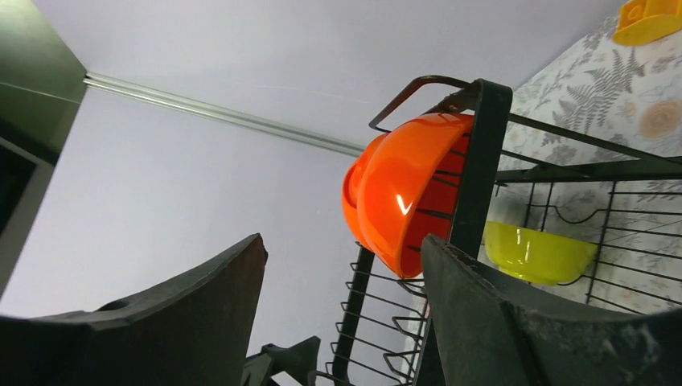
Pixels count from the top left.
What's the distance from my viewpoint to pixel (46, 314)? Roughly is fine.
approximately 781 mm
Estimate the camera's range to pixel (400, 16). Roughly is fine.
approximately 523 mm
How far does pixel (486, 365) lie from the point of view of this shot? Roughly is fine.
approximately 80 mm
